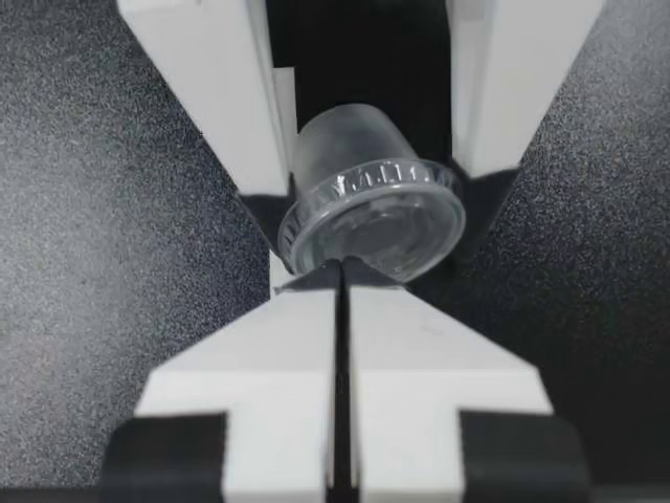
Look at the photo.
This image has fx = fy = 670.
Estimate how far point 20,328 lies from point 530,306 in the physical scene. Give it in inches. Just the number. 5.4
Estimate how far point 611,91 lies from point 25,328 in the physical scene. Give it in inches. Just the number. 6.8
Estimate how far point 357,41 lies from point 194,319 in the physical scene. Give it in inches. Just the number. 3.5
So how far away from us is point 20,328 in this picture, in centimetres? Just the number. 17.9
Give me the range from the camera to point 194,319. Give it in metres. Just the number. 0.179
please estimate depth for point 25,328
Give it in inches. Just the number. 7.1
